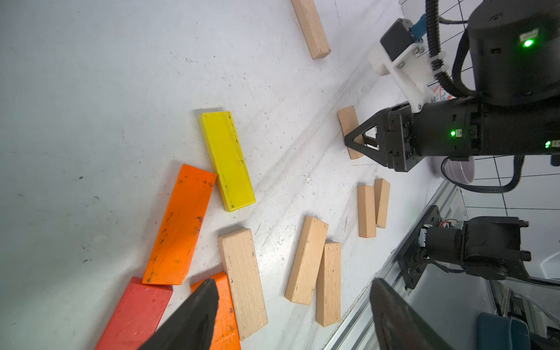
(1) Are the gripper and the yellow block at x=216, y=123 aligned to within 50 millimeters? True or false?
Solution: false
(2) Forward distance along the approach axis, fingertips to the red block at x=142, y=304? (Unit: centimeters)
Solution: Approx. 2.5 centimeters.
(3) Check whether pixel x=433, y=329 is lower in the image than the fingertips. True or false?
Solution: True.
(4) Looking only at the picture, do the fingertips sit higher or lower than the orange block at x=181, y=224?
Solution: In the picture, the fingertips appear lower than the orange block at x=181, y=224.
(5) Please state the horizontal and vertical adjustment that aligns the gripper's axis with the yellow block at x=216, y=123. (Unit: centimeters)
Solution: Move 6.8 centimeters to the left and 4.6 centimeters up.
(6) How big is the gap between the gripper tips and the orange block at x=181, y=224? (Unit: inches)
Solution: Roughly 4.3 inches.
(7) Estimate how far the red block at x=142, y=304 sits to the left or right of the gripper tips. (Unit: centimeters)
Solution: I'd say 10.6 centimeters to the left.
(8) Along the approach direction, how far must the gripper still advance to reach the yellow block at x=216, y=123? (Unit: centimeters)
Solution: 12.3 centimeters more.
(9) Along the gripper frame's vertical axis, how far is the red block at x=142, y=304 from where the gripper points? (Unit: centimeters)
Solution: The gripper's vertical error to the red block at x=142, y=304, expressed in its own frame, is 5.3 centimeters down.
